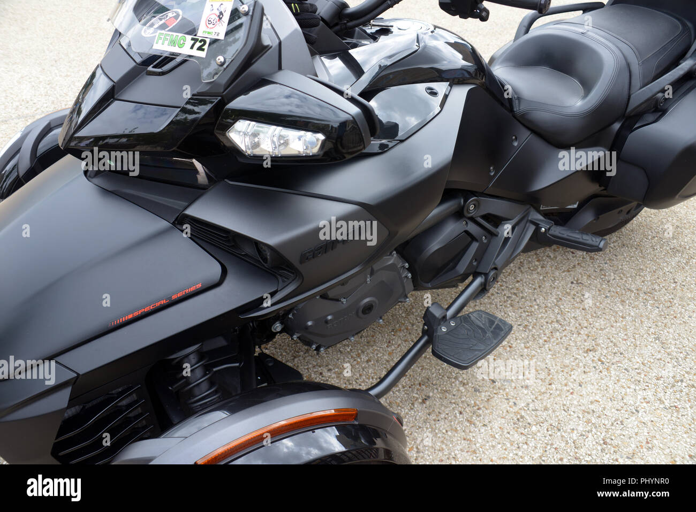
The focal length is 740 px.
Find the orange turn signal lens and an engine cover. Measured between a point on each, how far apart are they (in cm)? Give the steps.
Orange turn signal lens: pixel (279, 431), depth ≈ 124.5 cm
Engine cover: pixel (352, 304), depth ≈ 159.0 cm
Offset in the image plane ≈ 22.9 cm
Depth offset = 159.0 - 124.5 = 34.5 cm
Total distance = √(offset in the image plane² + depth offset²) = √(22.9² + 34.5²) = 41.4 cm
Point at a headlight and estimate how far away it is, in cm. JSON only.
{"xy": [296, 123], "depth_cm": 118.9}
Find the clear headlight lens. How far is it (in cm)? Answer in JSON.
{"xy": [274, 140], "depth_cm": 120.8}
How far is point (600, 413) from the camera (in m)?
1.883
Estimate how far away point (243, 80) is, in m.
1.229
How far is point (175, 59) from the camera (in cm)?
126.0
